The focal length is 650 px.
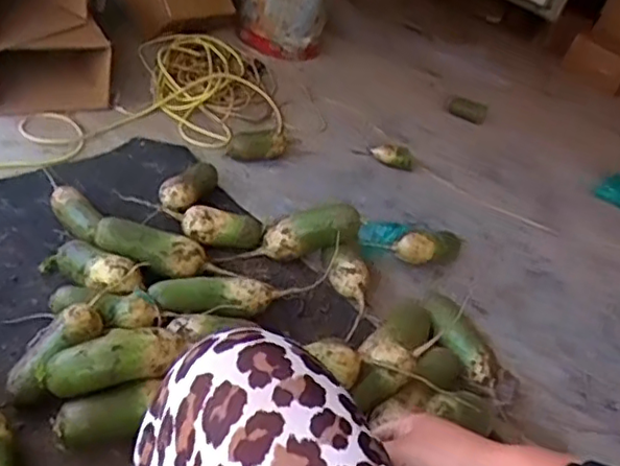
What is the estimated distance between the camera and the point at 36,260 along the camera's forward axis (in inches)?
39.32

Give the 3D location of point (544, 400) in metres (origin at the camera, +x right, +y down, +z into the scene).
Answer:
(0.374, 0.268, 1.036)

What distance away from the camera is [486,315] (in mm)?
1162

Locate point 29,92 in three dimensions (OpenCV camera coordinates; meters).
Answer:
(-0.547, -0.274, 1.267)

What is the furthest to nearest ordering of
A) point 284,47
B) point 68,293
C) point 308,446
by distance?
point 284,47, point 68,293, point 308,446

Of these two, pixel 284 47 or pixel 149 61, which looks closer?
pixel 149 61

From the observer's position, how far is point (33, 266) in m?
0.99

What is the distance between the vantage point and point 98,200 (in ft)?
3.75

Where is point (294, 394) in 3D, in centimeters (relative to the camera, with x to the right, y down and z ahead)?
(-0.9, 9.1, 36.6)

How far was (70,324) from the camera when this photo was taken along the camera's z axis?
2.737 feet

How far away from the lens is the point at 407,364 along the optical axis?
886 millimetres

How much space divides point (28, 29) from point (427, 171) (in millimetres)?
856

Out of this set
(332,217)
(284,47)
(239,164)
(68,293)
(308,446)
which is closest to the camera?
(308,446)

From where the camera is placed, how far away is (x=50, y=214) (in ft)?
3.53

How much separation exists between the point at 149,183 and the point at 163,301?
12.96 inches

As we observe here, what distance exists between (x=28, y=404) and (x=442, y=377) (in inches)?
22.83

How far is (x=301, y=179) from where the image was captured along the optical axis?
129.6 centimetres

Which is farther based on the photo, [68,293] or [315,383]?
[68,293]

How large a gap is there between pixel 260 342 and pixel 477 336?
0.72 m

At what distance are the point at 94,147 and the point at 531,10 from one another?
1.08m

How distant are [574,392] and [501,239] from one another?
342mm

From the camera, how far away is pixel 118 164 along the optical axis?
121.3cm

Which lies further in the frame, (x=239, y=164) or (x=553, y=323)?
(x=239, y=164)
